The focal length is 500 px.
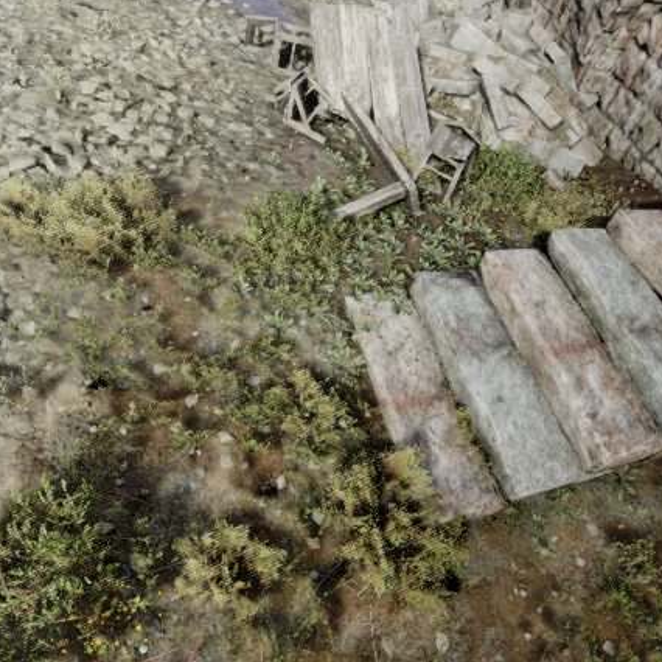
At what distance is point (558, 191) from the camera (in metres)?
6.76

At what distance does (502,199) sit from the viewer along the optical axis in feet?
21.2

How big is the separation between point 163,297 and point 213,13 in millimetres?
6182

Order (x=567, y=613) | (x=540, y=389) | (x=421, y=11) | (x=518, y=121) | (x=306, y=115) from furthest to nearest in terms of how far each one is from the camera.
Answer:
(x=421, y=11) > (x=518, y=121) > (x=306, y=115) > (x=540, y=389) > (x=567, y=613)

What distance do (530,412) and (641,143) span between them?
5.40m

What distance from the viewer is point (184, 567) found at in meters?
3.43

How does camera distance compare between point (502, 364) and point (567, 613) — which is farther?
point (502, 364)

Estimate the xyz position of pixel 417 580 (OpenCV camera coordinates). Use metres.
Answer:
(0.67, 1.92, 3.74)

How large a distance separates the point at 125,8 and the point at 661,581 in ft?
32.2

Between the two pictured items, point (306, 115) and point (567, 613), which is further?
point (306, 115)

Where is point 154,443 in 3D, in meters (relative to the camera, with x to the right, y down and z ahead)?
(-1.33, 0.86, 3.84)

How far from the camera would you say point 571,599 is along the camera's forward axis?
3.88 meters

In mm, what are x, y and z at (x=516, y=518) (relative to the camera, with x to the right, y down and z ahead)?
(1612, 1620, 4173)

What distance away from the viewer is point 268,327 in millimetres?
4642

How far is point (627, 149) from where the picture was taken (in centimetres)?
751

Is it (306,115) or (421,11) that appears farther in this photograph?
(421,11)

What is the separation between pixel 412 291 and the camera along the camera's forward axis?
17.3 ft

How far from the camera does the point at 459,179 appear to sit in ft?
22.1

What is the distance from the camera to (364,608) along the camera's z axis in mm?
3622

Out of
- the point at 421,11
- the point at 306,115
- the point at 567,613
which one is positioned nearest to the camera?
the point at 567,613

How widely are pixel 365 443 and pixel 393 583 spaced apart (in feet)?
3.66

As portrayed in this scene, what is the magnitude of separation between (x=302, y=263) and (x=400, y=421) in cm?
181

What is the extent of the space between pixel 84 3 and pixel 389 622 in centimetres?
891
